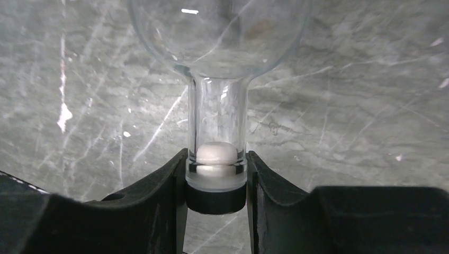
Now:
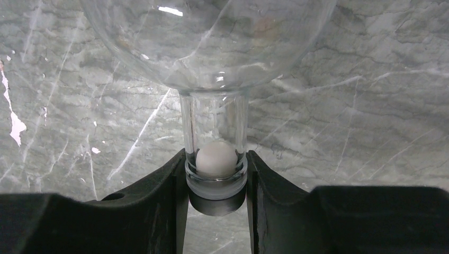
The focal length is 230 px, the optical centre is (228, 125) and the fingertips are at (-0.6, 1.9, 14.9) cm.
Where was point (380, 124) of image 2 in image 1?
[349, 102]
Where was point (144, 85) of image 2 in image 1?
[172, 78]
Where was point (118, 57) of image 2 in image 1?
[153, 54]
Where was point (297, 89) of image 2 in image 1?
[286, 77]
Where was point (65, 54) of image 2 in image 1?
[114, 55]
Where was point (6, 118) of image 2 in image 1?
[57, 108]
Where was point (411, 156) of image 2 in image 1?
[375, 129]
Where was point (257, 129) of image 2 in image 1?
[257, 110]
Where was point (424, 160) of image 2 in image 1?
[385, 131]
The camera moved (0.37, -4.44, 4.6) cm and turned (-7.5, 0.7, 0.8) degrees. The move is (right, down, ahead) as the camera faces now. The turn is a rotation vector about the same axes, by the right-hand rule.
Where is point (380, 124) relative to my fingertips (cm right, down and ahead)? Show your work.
Same point in image 1: (349, 102)
Lens distortion: small
Corrected for the turn = (349, 102) rotated by (7.5, -0.7, -0.8) degrees = (348, 70)
Shift in y = 70 − 124 = -54 px
Pixels from centre = 70 − 125 = -55 px
Depth = (focal length × move down − pixels from centre × move ahead) ÷ shift = (230 × (-4.44) − (-55) × 4.6) ÷ (-54) = (-1021.2 − (-253)) ÷ (-54) = -768.2 ÷ (-54) = 14.2 cm
Right of the camera = (x − centre x) × depth ÷ focal length = (380 − 228) × 14.2 ÷ 230 = 9.4 cm
Down from the camera = (y − centre y) × depth ÷ focal length = (124 − 125) × 14.2 ÷ 230 = -0.1 cm
From the fingertips = (right, down, depth) − fingertips = (9.4, -0.1, 14.2) − (-0.6, 1.9, 14.9) = (10.0, -2.0, -0.7) cm
Would the fingertips close on that exact spot? no
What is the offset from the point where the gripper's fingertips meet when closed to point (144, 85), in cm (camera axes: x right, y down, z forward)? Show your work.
Same point in image 1: (172, 78)
Lens distortion: small
Corrected for the turn = (172, 78) rotated by (7.5, -0.7, -0.8) degrees = (166, 46)
Shift in y = 46 − 85 = -39 px
Pixels from centre = 46 − 125 = -79 px
Depth = (focal length × move down − pixels from centre × move ahead) ÷ shift = (230 × (-4.44) − (-79) × 4.6) ÷ (-39) = (-1021.2 − (-363.4)) ÷ (-39) = -657.8 ÷ (-39) = 16.9 cm
Right of the camera = (x − centre x) × depth ÷ focal length = (144 − 228) × 16.9 ÷ 230 = -6.2 cm
Down from the camera = (y − centre y) × depth ÷ focal length = (85 − 125) × 16.9 ÷ 230 = -2.9 cm
From the fingertips = (right, down, depth) − fingertips = (-6.2, -2.9, 16.9) − (-0.6, 1.9, 14.9) = (-5.6, -4.8, 2.0) cm
Would the fingertips close on that exact spot? no
